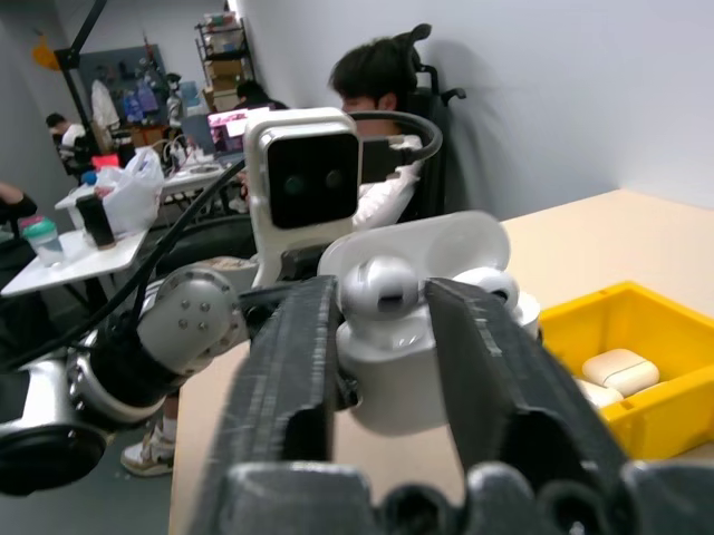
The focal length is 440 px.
[request] The spot at (362, 242) vs the spot at (278, 154): is the first one farther from the camera?
[reply] no
[request] What distance separates the spot at (385, 279) from the spot at (659, 396)? Answer in inches. Use a full sentence.
[reply] The distance separating the spot at (385, 279) and the spot at (659, 396) is roughly 10.3 inches.
[request] Which has the larger distance to the camera, the spot at (392, 363) or the spot at (675, 318)? Use a full sentence.
[reply] Between the spot at (675, 318) and the spot at (392, 363), the one that lies farther from the camera is the spot at (675, 318).
[request] Is the spot at (26, 488) or the spot at (385, 279) the nearer one? Use a full sentence.
[reply] Weighing the spot at (26, 488) against the spot at (385, 279) for camera distance, the nearer is the spot at (385, 279).
